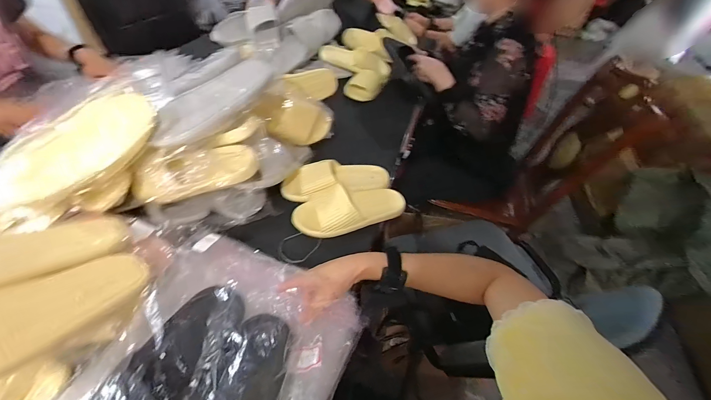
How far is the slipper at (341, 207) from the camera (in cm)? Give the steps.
Opposite edges: (294, 226), (399, 192)
True size across the line of sight ≈ 23.6 cm
Size in the image = √((399 - 294)² + (226 - 192)²) = 110 px
Focal length ≈ 310 px
Depth = focal length × true size / size in the image = 310 × 23.6 / 110 = 66.5 cm
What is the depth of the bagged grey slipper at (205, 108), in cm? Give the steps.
Opposite edges: (151, 141), (274, 74)
True size across the line of sight ≈ 26.2 cm
Size in the image = √((274 - 151)² + (141 - 74)²) = 140 px
Depth = focal length × true size / size in the image = 310 × 26.2 / 140 = 58.0 cm
